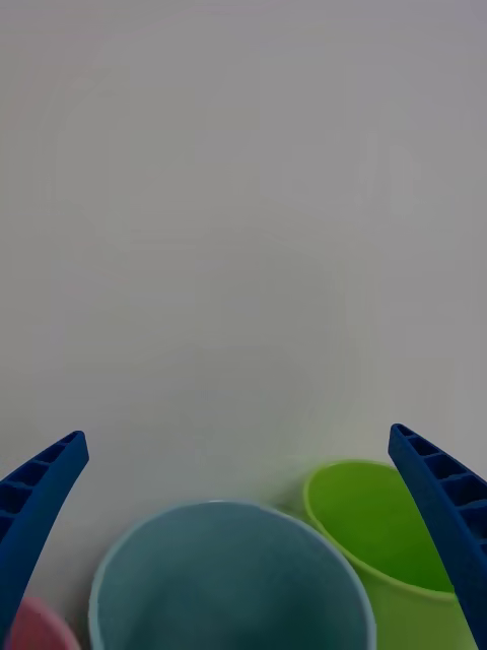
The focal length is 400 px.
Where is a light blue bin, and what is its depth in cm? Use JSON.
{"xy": [212, 574], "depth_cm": 31.0}
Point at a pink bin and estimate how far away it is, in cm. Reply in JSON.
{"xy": [32, 624], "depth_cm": 20.8}
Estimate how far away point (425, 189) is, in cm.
38.1
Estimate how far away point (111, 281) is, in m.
0.243
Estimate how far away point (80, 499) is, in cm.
27.0
